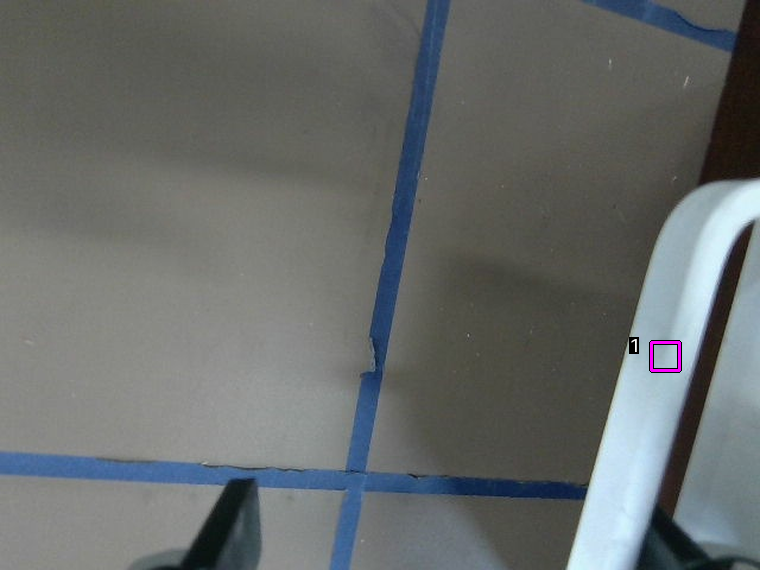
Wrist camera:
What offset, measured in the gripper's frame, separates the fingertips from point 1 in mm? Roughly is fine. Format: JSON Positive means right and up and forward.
{"right_mm": 58, "up_mm": 43, "forward_mm": -20}
